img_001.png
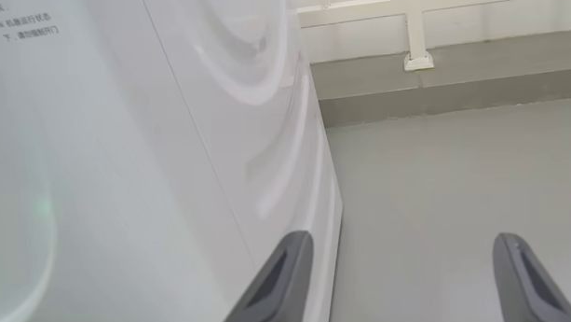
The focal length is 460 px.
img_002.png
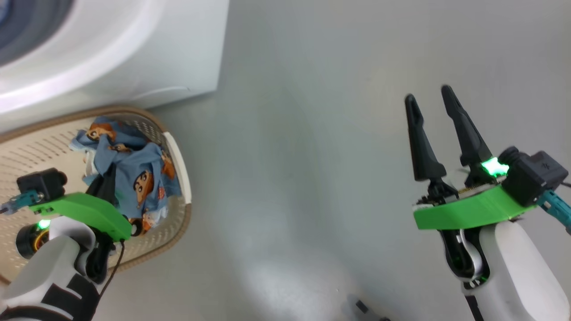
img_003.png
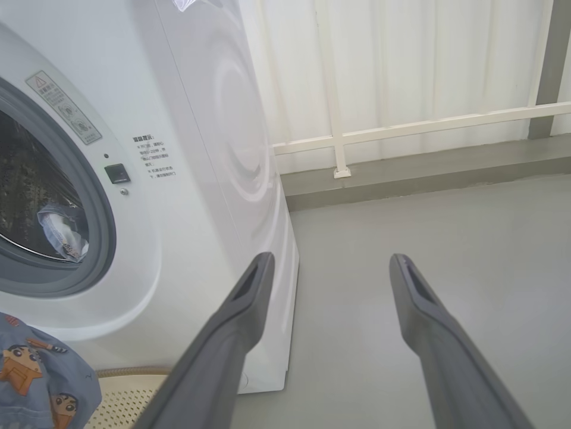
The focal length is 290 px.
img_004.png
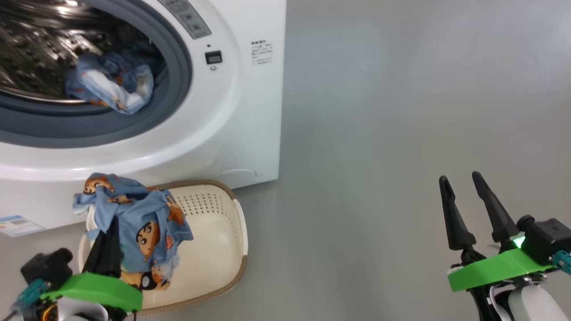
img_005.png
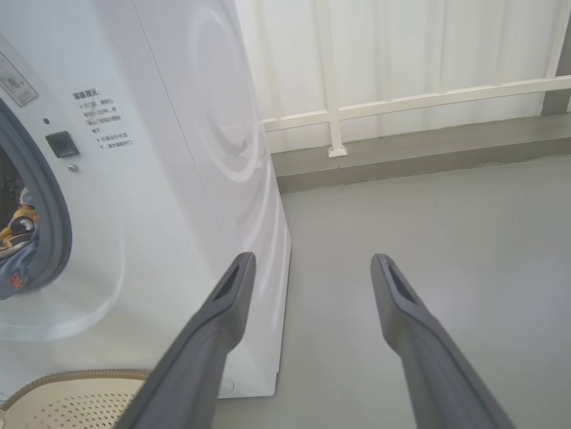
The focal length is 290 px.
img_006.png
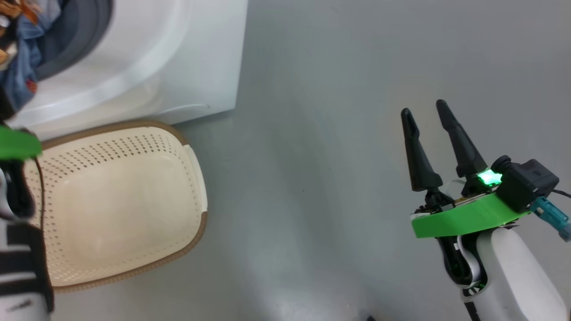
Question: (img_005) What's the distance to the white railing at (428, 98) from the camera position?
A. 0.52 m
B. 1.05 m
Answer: B

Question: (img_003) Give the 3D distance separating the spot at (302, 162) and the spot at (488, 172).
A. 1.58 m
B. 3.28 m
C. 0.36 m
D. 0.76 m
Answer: D

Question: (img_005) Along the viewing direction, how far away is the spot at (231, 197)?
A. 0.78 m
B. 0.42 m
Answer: B

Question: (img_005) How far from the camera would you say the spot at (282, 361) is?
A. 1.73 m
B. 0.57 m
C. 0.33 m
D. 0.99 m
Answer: B

